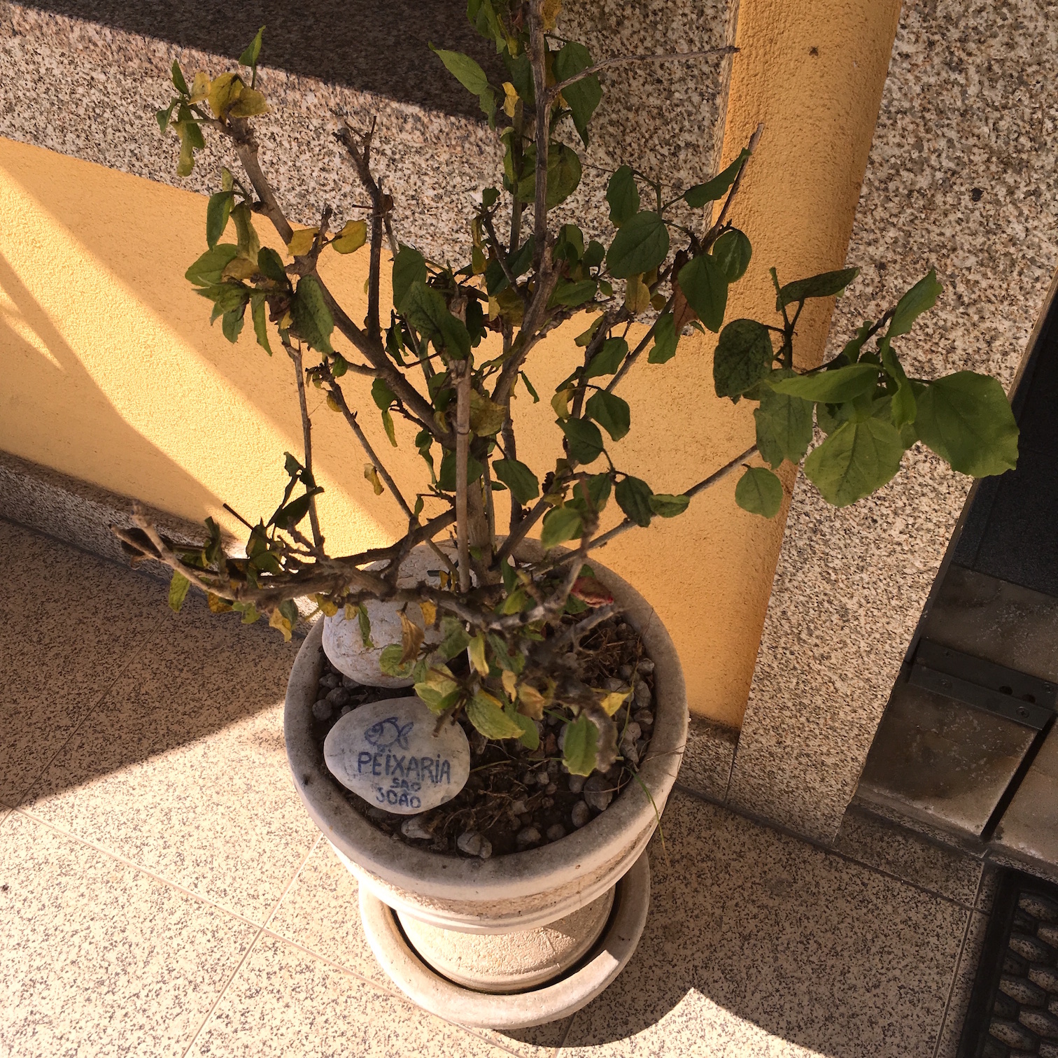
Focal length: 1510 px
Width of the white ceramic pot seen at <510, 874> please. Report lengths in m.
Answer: roughly 0.405 meters
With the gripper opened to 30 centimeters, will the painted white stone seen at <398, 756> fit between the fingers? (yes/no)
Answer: yes
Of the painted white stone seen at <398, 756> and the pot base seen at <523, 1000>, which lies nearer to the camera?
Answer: the painted white stone
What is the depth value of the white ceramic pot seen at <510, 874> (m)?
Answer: roughly 1.456 meters
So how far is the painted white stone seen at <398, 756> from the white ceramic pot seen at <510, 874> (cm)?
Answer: roughly 15.7 centimeters
